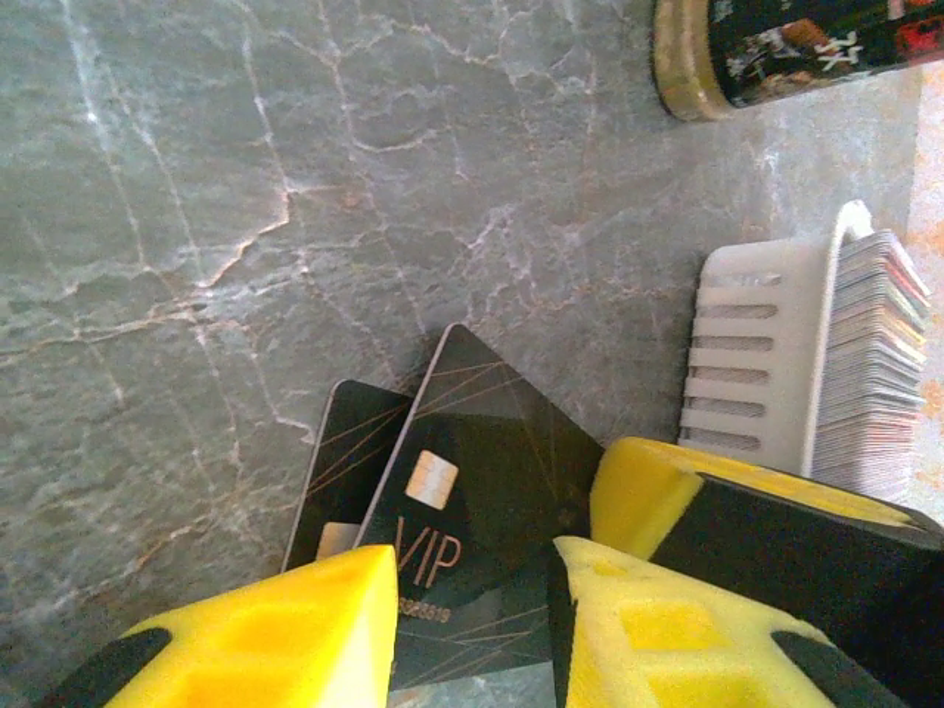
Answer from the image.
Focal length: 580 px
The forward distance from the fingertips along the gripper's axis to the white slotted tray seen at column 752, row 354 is 8 centimeters.
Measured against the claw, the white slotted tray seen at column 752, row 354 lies right.
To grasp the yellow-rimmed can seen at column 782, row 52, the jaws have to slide right.
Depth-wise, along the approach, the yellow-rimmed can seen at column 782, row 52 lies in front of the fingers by 9 centimeters.
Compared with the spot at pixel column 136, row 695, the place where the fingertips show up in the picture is higher.
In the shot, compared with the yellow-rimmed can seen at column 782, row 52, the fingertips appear lower.
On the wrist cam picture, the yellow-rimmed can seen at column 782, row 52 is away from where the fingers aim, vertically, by 8 centimeters up.
